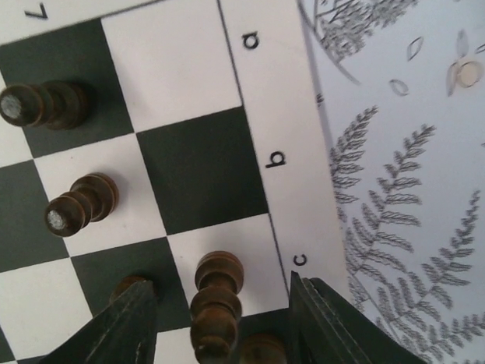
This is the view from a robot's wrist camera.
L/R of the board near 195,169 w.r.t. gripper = Left
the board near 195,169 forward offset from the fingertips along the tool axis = 0.03 m
